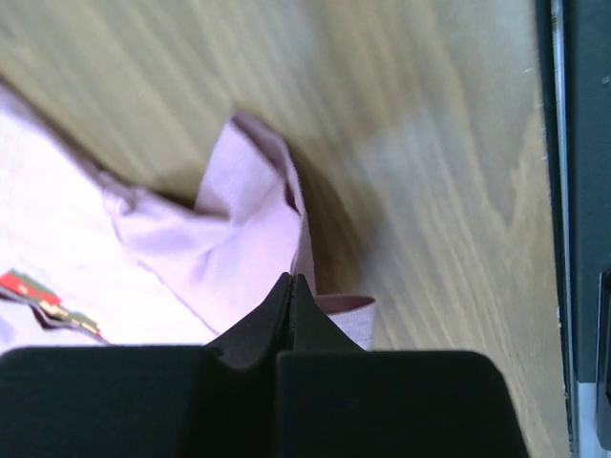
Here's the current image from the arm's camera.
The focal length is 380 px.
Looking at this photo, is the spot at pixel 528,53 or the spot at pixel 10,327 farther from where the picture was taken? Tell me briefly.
The spot at pixel 10,327 is the more distant one.
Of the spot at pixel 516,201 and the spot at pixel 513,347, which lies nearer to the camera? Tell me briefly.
That would be the spot at pixel 516,201.
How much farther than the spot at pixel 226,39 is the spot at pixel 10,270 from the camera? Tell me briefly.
0.14 m farther.
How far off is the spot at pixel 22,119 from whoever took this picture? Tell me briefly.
About 0.18 m.
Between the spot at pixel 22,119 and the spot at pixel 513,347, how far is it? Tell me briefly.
Roughly 0.30 m.
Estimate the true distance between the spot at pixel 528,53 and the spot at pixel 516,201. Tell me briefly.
It comes to 0.06 m.
